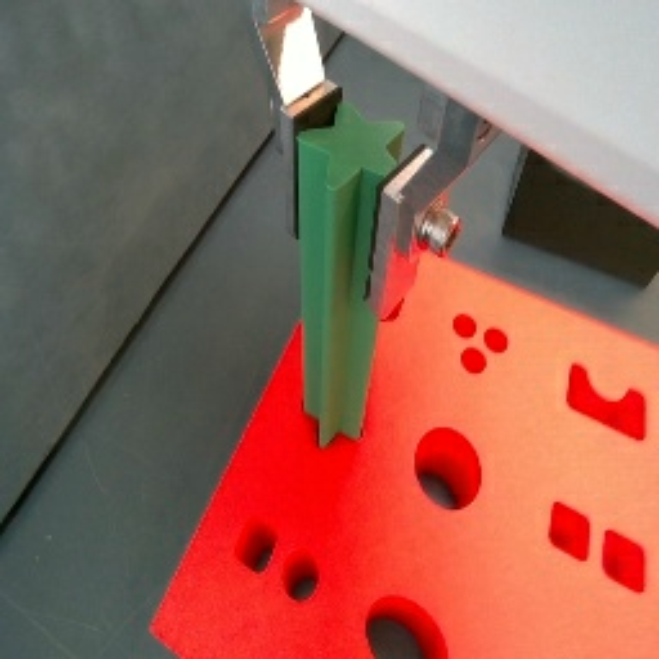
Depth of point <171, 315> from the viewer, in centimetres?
Around 32.9 cm
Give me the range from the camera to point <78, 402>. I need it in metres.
Around 0.282 m
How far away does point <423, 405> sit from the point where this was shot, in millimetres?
Around 232 mm
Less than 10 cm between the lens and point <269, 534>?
No
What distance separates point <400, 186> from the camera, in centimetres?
Around 11.0 cm
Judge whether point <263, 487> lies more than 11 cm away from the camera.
Yes
